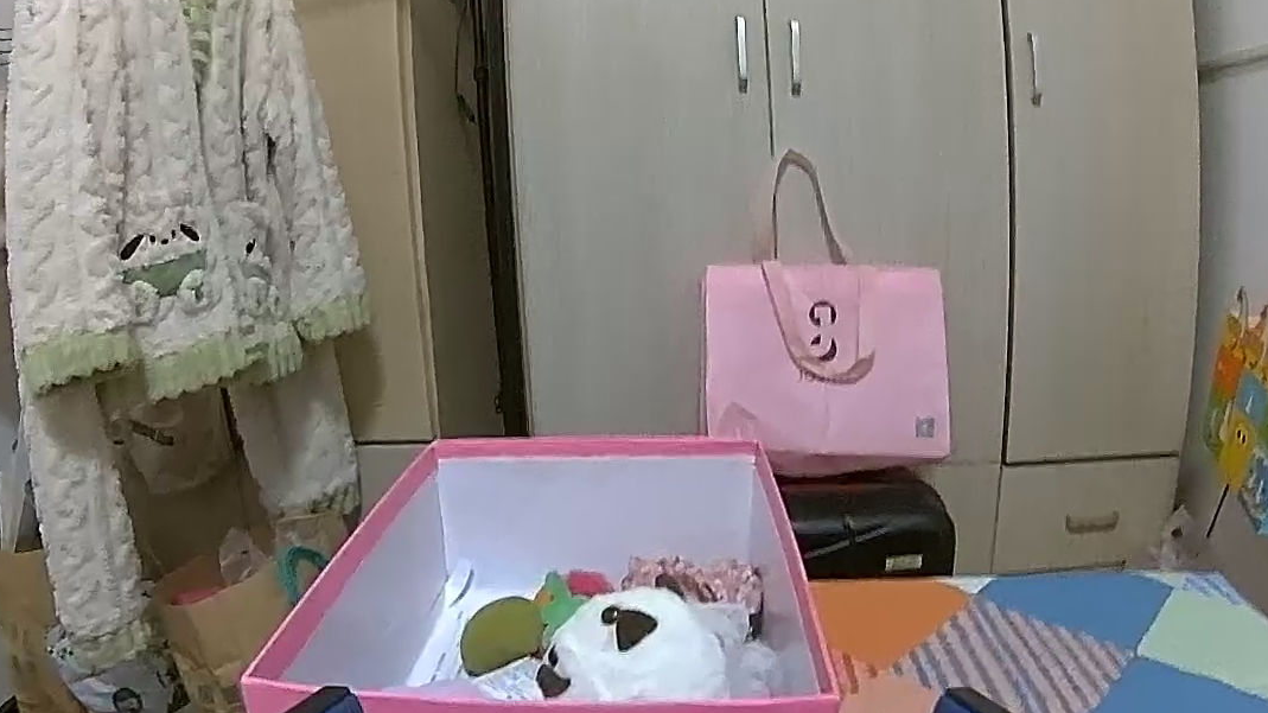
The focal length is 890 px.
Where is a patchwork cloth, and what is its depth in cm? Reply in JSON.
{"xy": [1164, 657], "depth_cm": 46.2}
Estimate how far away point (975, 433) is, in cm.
124.5
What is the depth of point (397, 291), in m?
1.283
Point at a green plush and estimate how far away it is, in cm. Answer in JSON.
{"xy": [498, 635], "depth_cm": 46.2}
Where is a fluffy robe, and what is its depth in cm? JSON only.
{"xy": [165, 196], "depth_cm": 85.6}
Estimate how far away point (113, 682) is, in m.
1.119
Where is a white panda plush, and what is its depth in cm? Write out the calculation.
Location: (639, 651)
Endpoints: (549, 644), (724, 644)
Size in the image = 724 - 549 = 175 px
Physical size ~ 7.2 cm
Distance = focal length * physical size / size in the image = 890 * 7.2 / 175 = 36.6 cm
